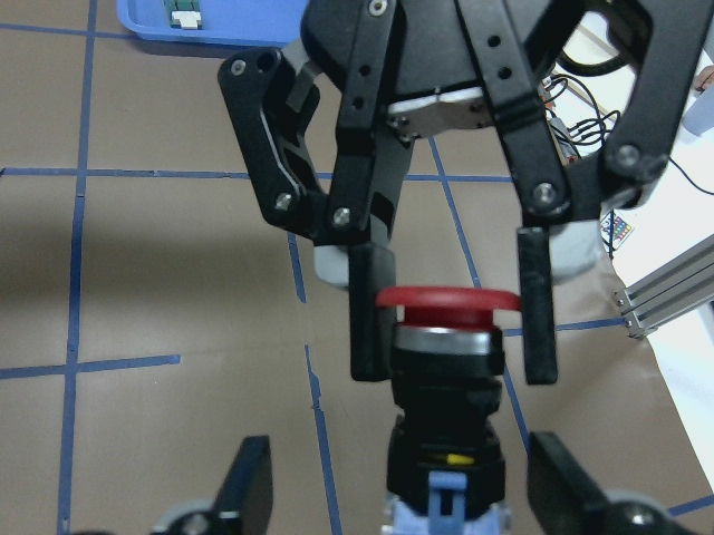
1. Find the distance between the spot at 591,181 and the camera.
0.129 m
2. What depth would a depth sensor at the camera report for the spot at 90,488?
0.463 m
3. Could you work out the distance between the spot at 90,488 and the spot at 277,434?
0.172 m
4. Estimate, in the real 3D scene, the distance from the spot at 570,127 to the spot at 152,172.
0.691 m
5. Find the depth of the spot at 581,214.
0.129 m
